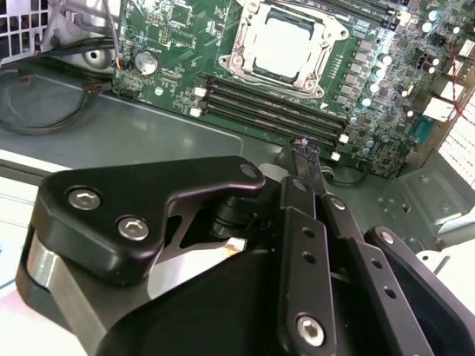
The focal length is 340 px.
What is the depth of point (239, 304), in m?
0.072
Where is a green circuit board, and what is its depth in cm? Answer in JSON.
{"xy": [183, 20], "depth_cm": 29.8}
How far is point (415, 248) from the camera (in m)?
0.245
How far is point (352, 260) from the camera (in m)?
0.094
